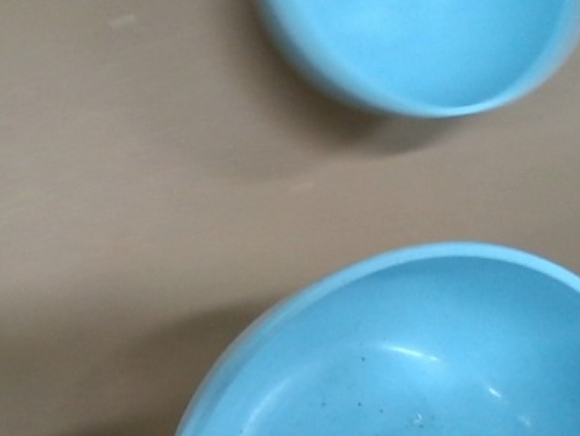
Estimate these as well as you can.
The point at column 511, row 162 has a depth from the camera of 32.3 centimetres.
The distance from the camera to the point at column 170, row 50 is 26.6 centimetres.
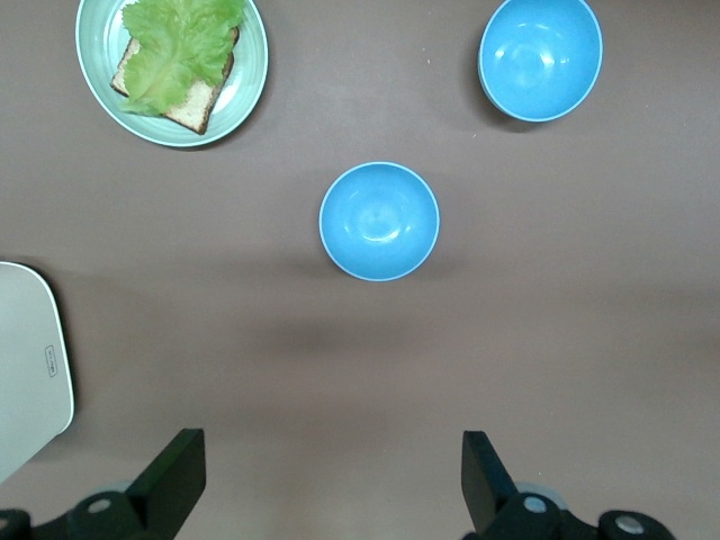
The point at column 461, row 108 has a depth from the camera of 51.8 centimetres.
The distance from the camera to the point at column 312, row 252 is 54.7 centimetres.
